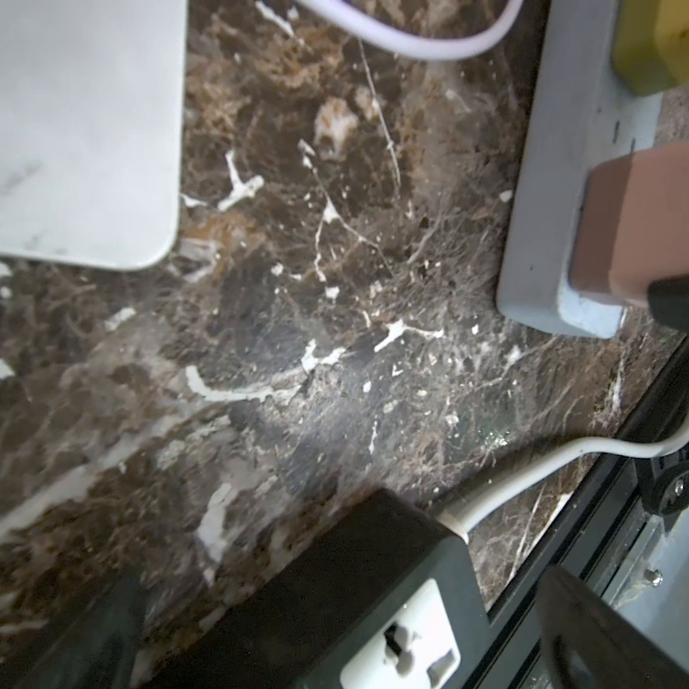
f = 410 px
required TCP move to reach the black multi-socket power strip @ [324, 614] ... Left by 3mm; down by 14mm; forward by 4mm.
